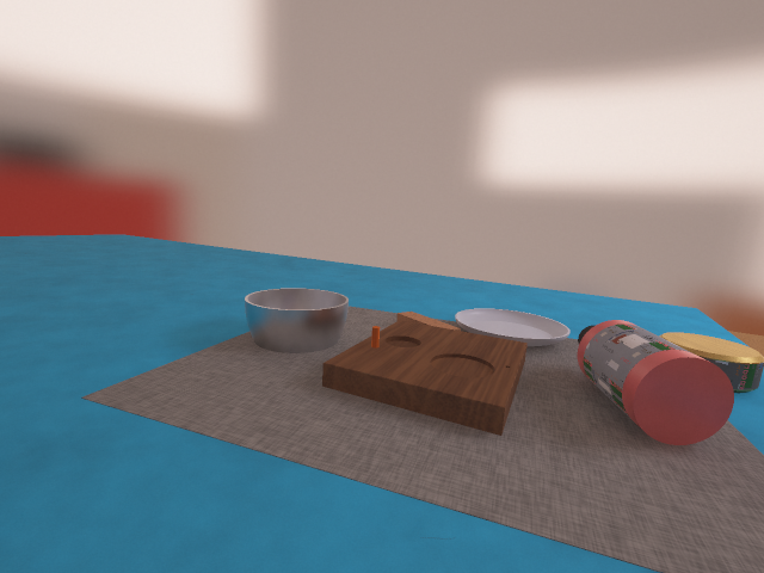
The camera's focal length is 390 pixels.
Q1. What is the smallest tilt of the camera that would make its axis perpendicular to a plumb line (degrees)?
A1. 10 degrees

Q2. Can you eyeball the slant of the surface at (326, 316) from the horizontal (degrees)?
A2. 87 degrees

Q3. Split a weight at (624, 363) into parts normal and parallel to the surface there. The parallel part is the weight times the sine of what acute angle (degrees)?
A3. 61 degrees

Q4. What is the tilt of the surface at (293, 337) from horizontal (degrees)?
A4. 76 degrees

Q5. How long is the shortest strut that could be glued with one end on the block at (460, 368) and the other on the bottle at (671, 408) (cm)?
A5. 4.6cm

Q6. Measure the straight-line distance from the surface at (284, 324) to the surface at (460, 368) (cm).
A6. 17.2cm

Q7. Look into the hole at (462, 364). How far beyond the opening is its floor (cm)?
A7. 0.4cm

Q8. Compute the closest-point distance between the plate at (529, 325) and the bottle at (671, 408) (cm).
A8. 4.3cm

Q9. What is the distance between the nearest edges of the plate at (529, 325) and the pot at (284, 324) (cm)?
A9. 14.4cm

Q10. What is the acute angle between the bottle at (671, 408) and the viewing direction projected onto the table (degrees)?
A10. 4 degrees

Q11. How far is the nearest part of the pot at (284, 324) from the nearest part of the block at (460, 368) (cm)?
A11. 3.8cm

